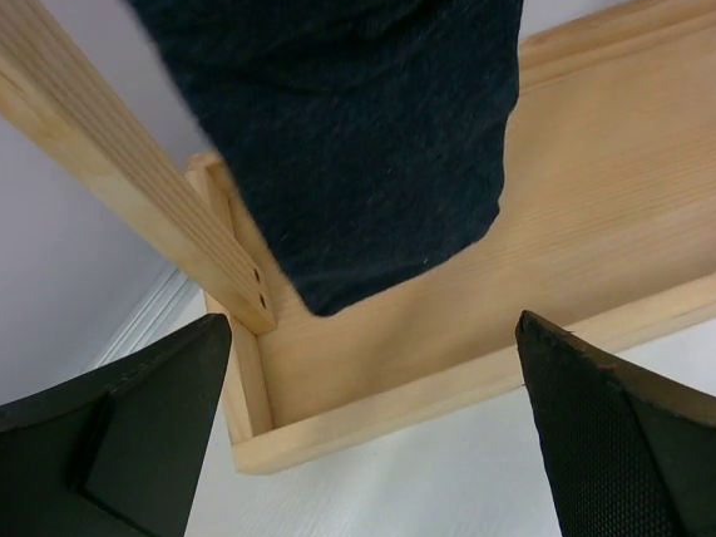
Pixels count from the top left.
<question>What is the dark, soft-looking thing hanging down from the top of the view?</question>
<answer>A piece of dark fabric</answer>
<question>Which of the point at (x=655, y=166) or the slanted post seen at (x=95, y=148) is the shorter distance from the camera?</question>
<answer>the slanted post seen at (x=95, y=148)</answer>
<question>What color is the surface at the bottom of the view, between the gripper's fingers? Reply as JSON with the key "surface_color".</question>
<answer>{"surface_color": "white"}</answer>
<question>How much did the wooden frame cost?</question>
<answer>Can't tell from the photo.</answer>
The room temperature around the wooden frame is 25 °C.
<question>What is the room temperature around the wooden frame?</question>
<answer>25 °C</answer>
